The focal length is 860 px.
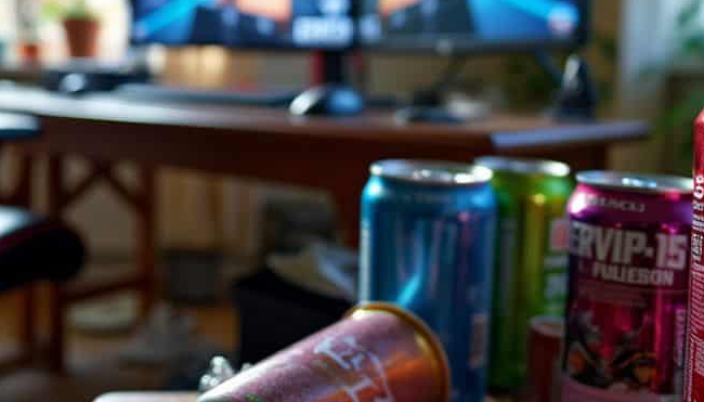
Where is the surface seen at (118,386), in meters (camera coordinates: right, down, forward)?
(-0.56, 0.44, 2.02)

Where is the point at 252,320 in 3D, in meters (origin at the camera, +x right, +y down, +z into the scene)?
(-0.09, 0.10, 0.74)

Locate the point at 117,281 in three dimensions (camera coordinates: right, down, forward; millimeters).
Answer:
(-601, 208, 2168)

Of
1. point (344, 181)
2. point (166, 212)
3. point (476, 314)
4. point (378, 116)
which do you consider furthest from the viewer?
point (166, 212)

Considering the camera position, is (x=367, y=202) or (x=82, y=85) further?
(x=82, y=85)

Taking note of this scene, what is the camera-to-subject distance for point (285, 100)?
145 cm

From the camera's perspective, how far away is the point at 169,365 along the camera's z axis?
215cm

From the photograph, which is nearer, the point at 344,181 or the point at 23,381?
the point at 344,181

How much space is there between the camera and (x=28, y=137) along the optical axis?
3.93ft

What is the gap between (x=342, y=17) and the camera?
1.57 m

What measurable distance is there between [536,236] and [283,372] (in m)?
0.25

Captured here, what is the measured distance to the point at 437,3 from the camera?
137cm

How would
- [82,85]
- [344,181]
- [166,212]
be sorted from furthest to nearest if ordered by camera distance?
1. [166,212]
2. [82,85]
3. [344,181]

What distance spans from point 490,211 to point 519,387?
0.47 feet

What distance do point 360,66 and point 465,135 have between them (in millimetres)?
1046

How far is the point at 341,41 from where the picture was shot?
1.58 metres

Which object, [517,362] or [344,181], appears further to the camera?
[344,181]

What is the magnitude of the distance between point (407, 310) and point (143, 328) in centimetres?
190

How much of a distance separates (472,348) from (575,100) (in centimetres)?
82

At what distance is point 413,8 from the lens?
4.68 feet

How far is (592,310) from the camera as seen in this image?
0.50 m

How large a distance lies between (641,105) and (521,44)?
4.89 feet

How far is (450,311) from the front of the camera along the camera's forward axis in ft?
1.87
